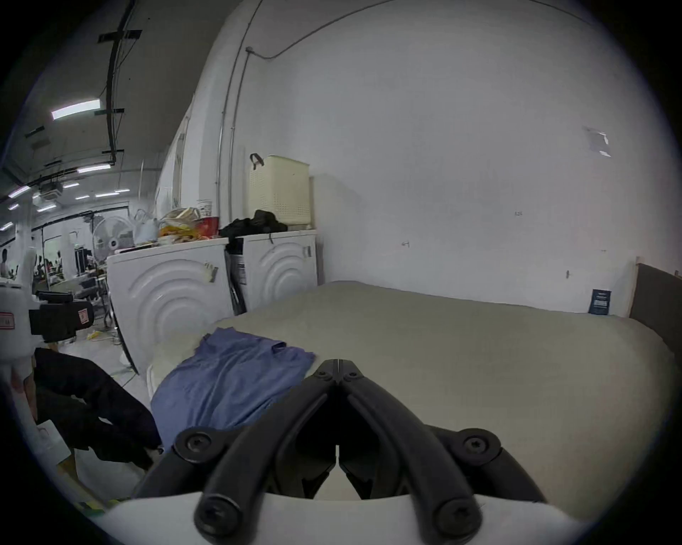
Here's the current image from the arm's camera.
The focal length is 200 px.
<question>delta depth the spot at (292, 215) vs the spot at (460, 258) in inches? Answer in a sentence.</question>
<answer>Subtracting the depth of the spot at (460, 258) from that of the spot at (292, 215) gives 11.8 inches.</answer>
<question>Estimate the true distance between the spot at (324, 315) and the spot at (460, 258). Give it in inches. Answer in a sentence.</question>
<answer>A string stretched from the spot at (324, 315) to the spot at (460, 258) would measure 30.3 inches.</answer>
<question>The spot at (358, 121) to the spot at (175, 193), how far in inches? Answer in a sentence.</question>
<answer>The spot at (175, 193) lies at a distance from the spot at (358, 121) of about 92.0 inches.</answer>
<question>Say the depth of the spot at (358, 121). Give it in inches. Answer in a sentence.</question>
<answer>The spot at (358, 121) has a depth from the camera of 44.8 inches.</answer>
